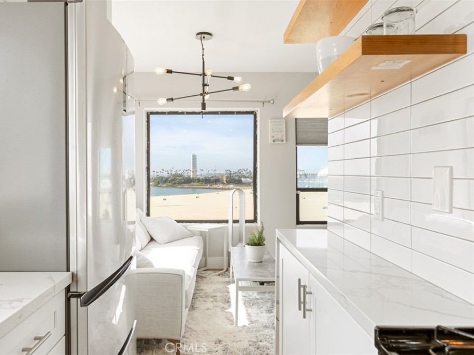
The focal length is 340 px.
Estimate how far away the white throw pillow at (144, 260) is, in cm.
243.2
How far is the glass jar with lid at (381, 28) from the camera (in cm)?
109.8
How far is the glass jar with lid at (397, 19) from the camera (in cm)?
106.8
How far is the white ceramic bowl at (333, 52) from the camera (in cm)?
131.2
